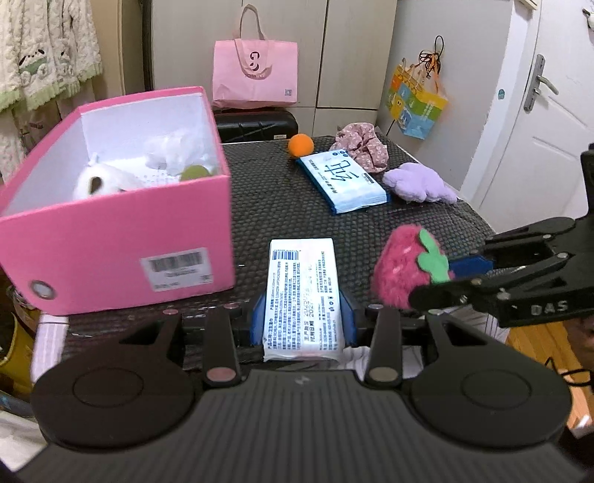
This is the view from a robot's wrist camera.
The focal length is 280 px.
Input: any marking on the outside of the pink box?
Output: Yes, there's a white label with a barcode on its side.
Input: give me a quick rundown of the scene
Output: A black gripper is at a dark textured surface with a white printed pack between its jaws and a second gripper arm coming in from the right. Around it are an open pink box, a blue and white pack, an orange ball-like item, a crumpled pink cloth and a couple of plush items. Behind are pale cabinets with a pink tote bag in front, a colorful bag hanging on the wall and a white door.
Input: delta depth the dark mat at 267,208 vs the white tissue pack at 302,294? Reply in plain English.
Output: The depth gap between the white tissue pack at 302,294 and the farther dark mat at 267,208 is 18.0 cm.
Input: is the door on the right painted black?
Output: No, the door is white.
